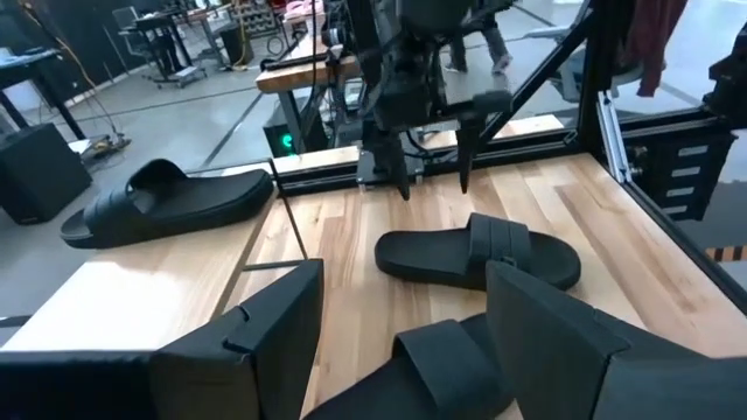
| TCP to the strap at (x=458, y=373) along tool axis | 17.4 centimetres. |
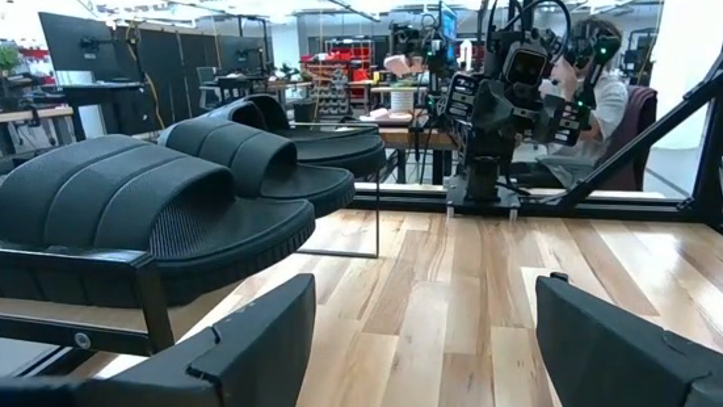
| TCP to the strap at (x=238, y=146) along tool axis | 19.4 centimetres. |
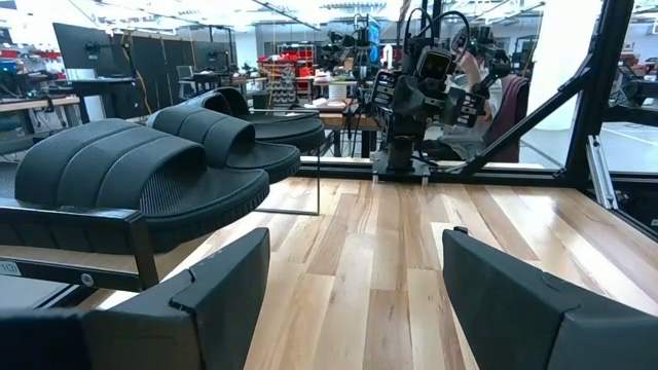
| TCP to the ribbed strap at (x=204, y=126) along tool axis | 19.4 centimetres. |
